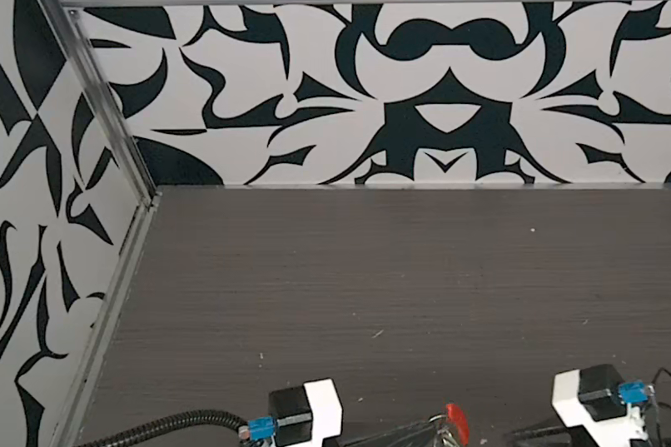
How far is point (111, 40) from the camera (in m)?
1.042
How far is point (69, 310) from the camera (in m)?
1.028
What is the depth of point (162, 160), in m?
1.230
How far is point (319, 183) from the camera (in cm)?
126.6
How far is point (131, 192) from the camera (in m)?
1.246
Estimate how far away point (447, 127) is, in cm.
116.7
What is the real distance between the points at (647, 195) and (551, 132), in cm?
24.4
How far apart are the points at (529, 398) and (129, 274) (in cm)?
92.2
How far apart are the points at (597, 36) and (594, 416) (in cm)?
76.3
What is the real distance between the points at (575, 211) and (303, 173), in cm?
54.3
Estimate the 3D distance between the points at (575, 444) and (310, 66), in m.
0.787
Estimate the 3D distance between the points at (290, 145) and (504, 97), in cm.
40.8
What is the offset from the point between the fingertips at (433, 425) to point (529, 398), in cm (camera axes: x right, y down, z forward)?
7.1, -3.4, -5.0
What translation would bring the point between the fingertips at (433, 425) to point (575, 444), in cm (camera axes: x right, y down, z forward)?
12.3, 2.3, 2.2
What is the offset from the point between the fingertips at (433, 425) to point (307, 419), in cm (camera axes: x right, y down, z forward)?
-8.7, -2.9, -9.1
